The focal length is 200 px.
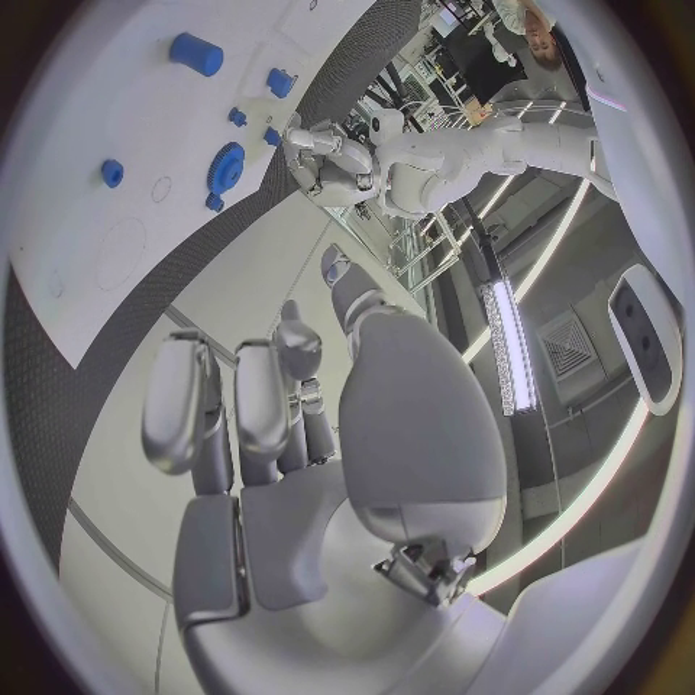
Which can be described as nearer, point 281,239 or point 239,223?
point 239,223

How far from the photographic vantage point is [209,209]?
22.7 cm

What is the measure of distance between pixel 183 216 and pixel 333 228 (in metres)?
1.294

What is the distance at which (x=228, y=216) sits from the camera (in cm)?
31.1

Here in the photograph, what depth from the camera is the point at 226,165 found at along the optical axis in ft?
0.597

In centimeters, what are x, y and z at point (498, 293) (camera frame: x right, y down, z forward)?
(54.8, -15.1, 54.3)

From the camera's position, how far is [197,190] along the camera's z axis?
0.571ft

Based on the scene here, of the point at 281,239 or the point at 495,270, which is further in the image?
the point at 281,239

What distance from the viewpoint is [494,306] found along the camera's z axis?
55.1 cm

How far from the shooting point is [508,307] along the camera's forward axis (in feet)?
1.682

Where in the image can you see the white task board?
(103, 190)

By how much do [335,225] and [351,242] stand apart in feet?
0.549

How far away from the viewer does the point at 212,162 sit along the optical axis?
16.6 centimetres

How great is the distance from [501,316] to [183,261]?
2.786ft

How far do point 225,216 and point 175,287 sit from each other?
13.8cm

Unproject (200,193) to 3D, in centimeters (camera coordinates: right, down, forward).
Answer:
(-18.2, -15.9, 18.3)

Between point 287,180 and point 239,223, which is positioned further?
point 287,180

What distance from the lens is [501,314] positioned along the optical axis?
1.738ft
